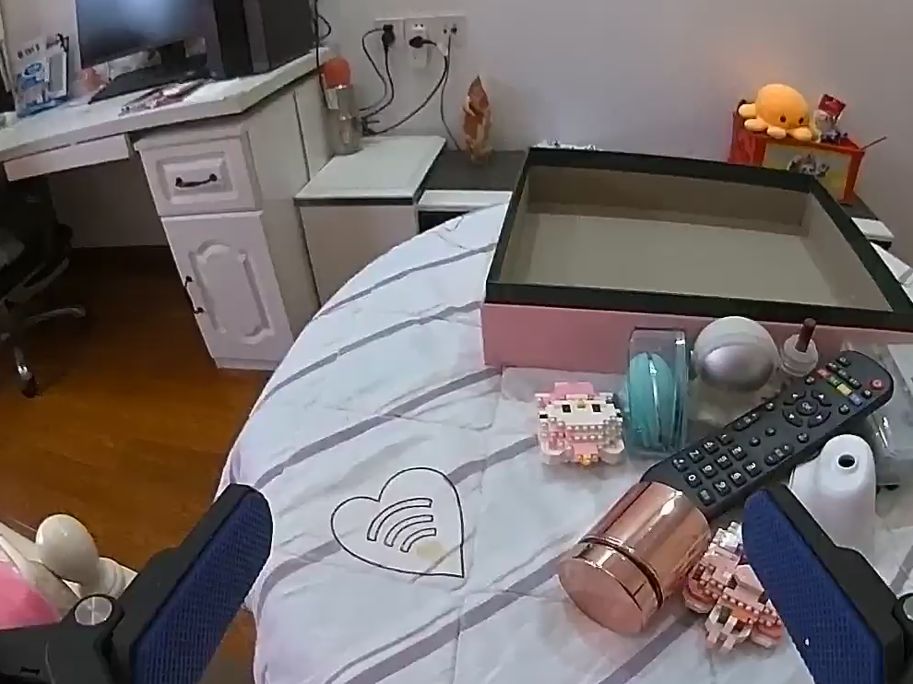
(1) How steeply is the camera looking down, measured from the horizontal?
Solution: Roughly 39 deg
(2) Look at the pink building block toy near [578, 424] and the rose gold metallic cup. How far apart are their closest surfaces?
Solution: Roughly 41 mm
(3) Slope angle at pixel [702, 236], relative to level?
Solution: Roughly 1 deg
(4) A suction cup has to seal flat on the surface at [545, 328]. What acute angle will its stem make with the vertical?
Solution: Roughly 87 deg
